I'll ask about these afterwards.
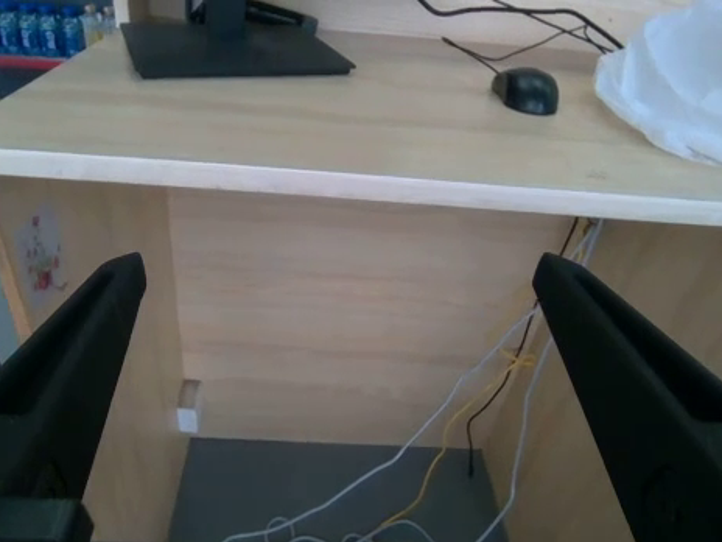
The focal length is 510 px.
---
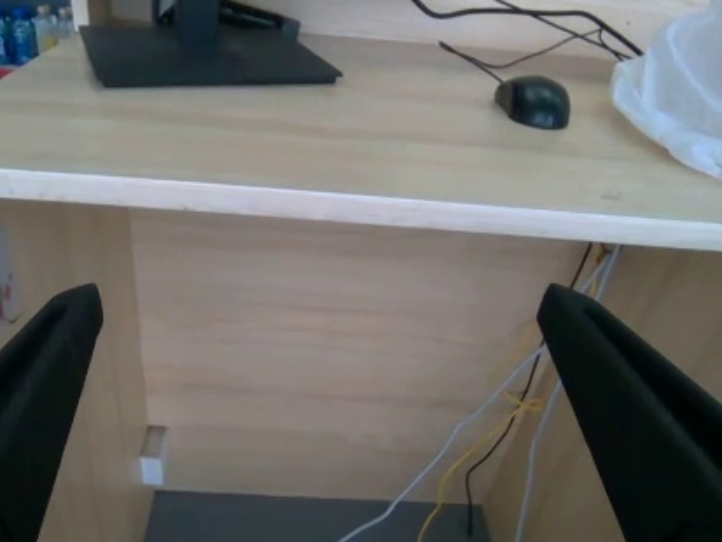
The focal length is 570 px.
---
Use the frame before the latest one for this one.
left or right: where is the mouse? right
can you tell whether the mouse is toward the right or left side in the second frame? right
